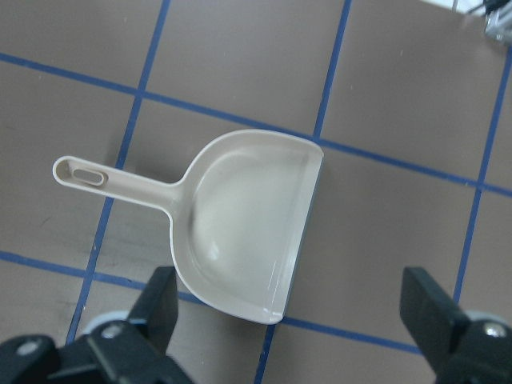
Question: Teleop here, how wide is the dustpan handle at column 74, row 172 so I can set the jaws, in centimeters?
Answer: Around 3cm.

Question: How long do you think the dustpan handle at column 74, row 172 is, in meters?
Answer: Around 0.14m.

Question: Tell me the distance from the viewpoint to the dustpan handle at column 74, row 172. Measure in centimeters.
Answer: Around 44cm.

